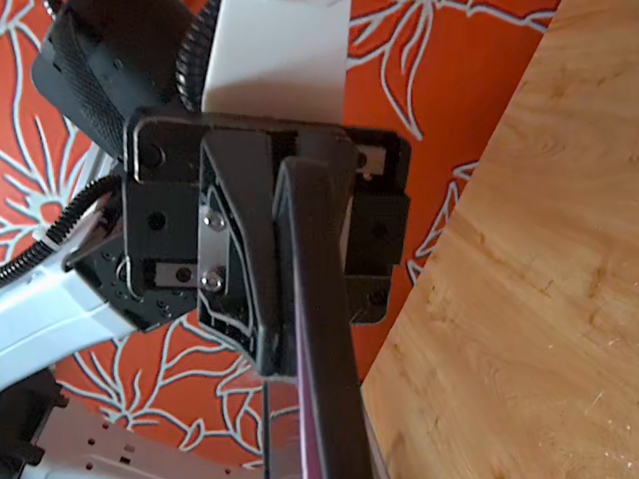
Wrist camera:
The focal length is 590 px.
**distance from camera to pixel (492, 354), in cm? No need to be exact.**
55 cm.

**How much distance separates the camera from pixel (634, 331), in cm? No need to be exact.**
40 cm.

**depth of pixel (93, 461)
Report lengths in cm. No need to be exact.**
47 cm.

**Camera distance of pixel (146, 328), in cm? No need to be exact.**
33 cm.

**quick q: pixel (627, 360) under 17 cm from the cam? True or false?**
False.

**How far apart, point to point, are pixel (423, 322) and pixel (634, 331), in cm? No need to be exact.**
33 cm.

